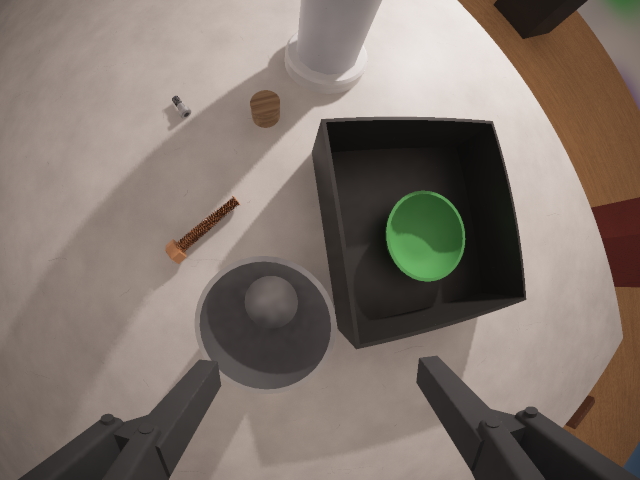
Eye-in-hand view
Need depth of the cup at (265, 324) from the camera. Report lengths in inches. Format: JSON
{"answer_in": 10.1}

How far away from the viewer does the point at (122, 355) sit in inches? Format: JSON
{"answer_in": 9.4}

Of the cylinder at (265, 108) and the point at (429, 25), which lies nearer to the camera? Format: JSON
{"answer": "cylinder at (265, 108)"}

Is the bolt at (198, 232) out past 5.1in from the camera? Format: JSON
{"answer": true}

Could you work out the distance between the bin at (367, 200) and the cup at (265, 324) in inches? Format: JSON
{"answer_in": 5.9}

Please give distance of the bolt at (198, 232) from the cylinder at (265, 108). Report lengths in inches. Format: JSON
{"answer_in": 5.0}

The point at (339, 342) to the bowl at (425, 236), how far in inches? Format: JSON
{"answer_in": 5.2}

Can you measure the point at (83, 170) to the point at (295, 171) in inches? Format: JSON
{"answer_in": 9.3}

